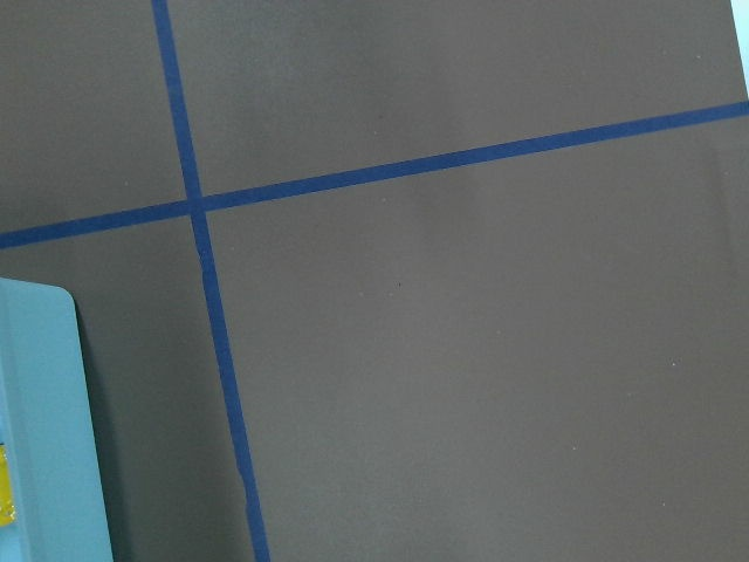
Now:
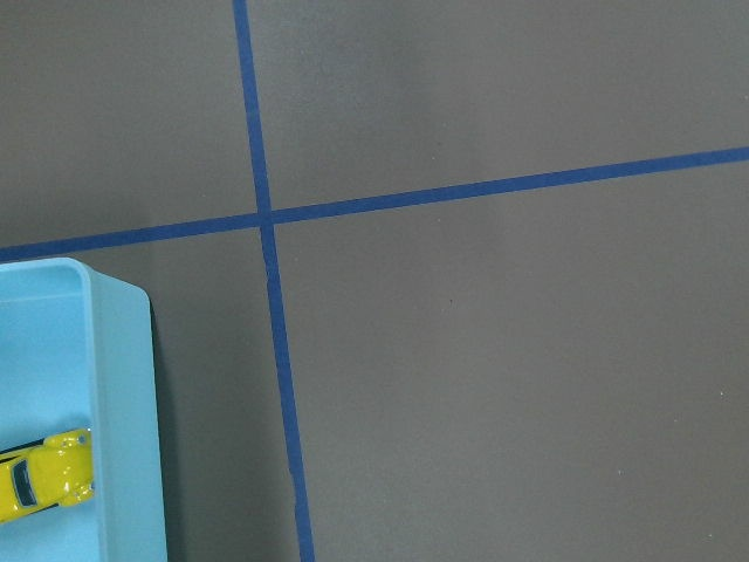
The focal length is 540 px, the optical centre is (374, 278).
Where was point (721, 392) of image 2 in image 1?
[673, 364]
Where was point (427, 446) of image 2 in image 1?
[381, 436]
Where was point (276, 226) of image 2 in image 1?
[209, 213]
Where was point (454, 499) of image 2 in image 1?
[410, 487]
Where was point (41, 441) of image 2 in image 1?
out of view
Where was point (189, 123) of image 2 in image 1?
[103, 102]
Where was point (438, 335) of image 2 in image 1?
[387, 321]
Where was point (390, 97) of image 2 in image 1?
[325, 67]
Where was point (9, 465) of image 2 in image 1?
out of view
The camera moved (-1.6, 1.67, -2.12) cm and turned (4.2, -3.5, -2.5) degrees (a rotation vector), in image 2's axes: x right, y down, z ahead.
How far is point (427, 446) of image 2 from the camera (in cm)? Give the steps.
In image 1: (381, 436)
Lens distortion: small
Corrected for the turn = (381, 436) rotated by (-4.2, 3.5, 2.5) degrees = (407, 481)
Disparity in y = 481 - 446 = 35 px
Pixels from centre = 481 - 278 = 203 px
Depth = (focal length * move down - pixels from centre * move ahead) / disparity = (540 * 1.67 - 203 * (-2.12)) / 35 = (901.8 - (-430.36)) / 35 = 1332.16 / 35 = 38.1 cm
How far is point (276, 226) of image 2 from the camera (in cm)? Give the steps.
In image 1: (209, 213)
Lens distortion: small
Corrected for the turn = (209, 213) rotated by (-4.2, 3.5, 2.5) degrees = (247, 247)
Disparity in x = 247 - 276 = -29 px
Pixels from centre = 247 - 374 = -127 px
Depth = (focal length * move right - pixels from centre * move ahead) / disparity = (540 * (-1.6) - (-127) * (-2.12)) / (-29) = (-864 - 269.24) / (-29) = -1133.24 / (-29) = 39.1 cm
